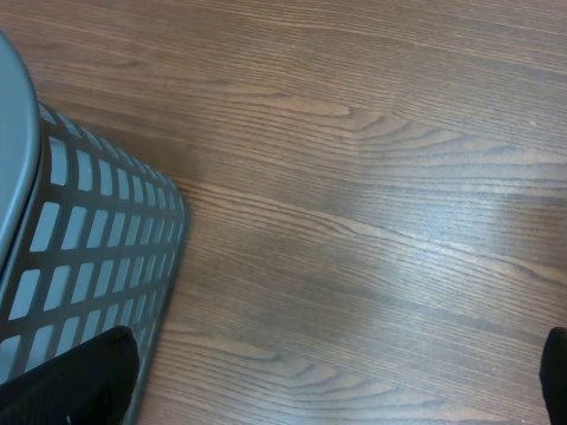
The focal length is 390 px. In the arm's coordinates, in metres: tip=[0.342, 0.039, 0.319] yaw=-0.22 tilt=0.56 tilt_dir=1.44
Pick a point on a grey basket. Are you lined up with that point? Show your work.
Grey basket: pixel (70, 223)
Where the gripper would land: (348, 273)
Offset right in the picture ~ -0.157 m
Offset up in the picture ~ 0.038 m
Picture right, in the arm's axes = (cos(yaw), sin(yaw)) = (cos(-0.22), sin(-0.22)) = (0.976, -0.218)
Picture up, in the arm's axes = (-sin(yaw), cos(yaw)) = (0.218, 0.976)
Move = offset right * picture right + offset up * picture up = -0.157 * (0.976, -0.218) + 0.038 * (0.218, 0.976) = (-0.145, 0.071) m
Target = tip + move = (0.342, 0.039) + (-0.145, 0.071) = (0.197, 0.110) m
Length of the move = sqrt((-0.145)**2 + 0.071**2) = 0.161 m
Lined up (within 0.02 m)? 0.161 >= 0.02, so no
